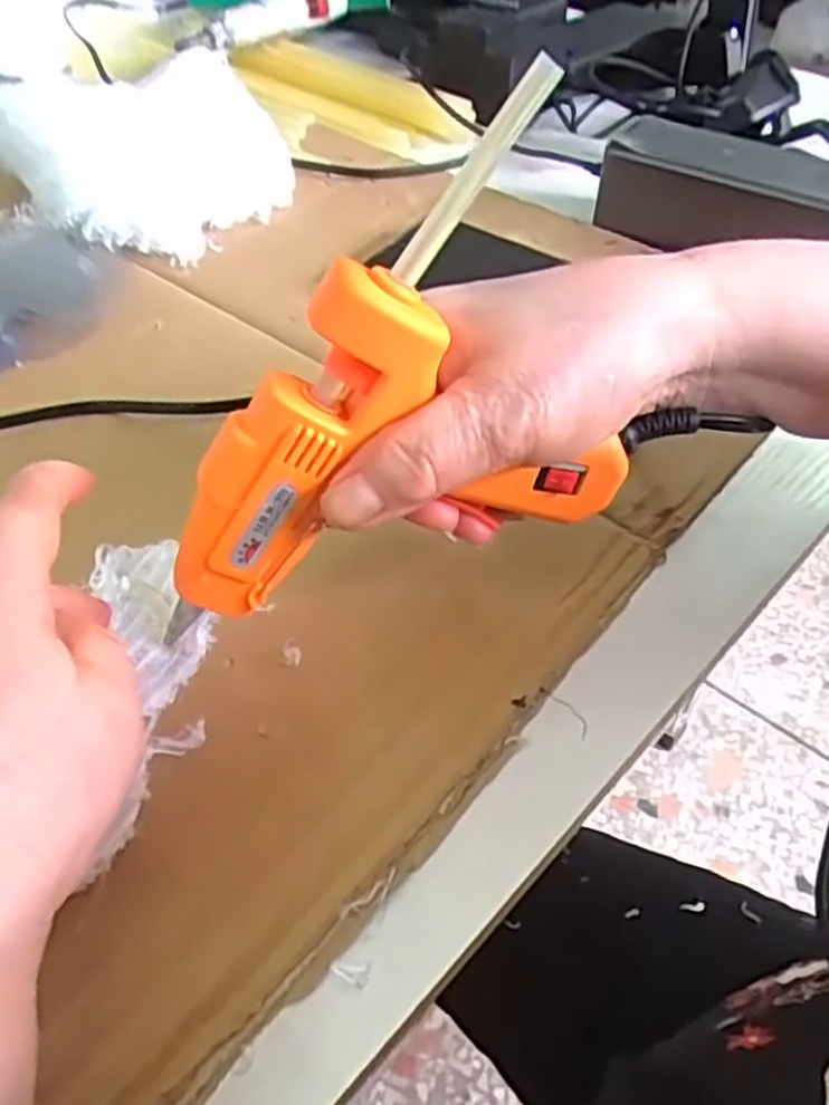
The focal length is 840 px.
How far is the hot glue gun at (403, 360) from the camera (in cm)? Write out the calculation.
Opposite edges: (406, 288), (189, 605)
Actual size ≈ 11.0 cm
Apparent size = √((406 - 189)² + (605 - 288)²) = 384 px
Depth = focal length · actual size / apparent size = 840 · 11.0 / 384 = 24.1 cm
